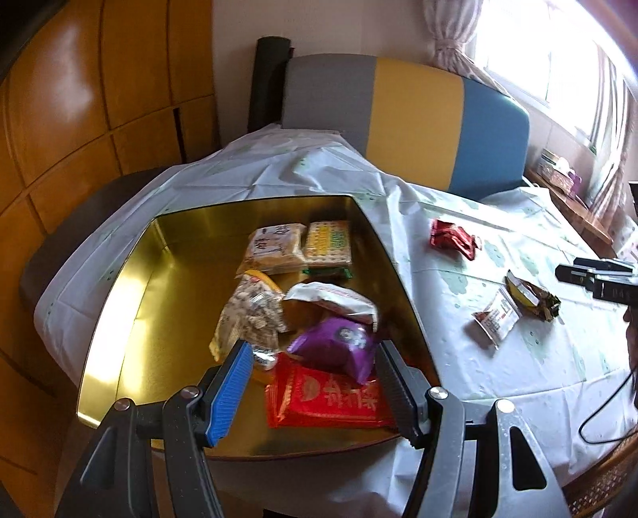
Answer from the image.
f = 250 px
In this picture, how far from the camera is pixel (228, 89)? 102.9 cm
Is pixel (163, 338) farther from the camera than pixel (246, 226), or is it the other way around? pixel (246, 226)
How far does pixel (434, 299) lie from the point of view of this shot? 25.4 cm
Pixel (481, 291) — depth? 26.3 cm
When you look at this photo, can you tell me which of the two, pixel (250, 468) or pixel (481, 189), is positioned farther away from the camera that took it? pixel (481, 189)
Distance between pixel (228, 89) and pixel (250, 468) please 157.7 cm
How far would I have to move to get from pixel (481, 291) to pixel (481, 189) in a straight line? 86.9 cm
